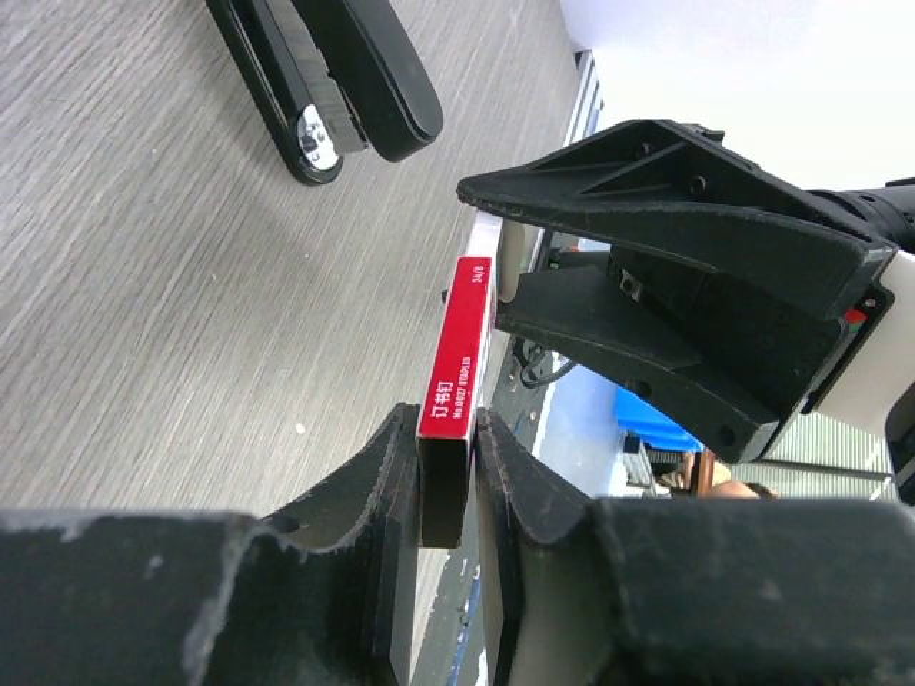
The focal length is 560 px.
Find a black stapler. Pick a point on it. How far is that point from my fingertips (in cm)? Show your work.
Where the fingertips would meet: pixel (446, 414), depth ≈ 14.9 cm
Black stapler: pixel (332, 70), depth ≈ 21.5 cm
Forward = object depth - fingertip depth = 21.5 - 14.9 = 6.6 cm
Right of the fingertips ≈ -4.6 cm
Down from the fingertips ≈ -12.5 cm
Distance = √(forward² + right² + down²) = √(6.6² + (-4.6)² + (-12.5)²) = 14.9 cm
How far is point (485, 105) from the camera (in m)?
0.426
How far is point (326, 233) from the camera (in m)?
0.277
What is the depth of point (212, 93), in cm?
21.5
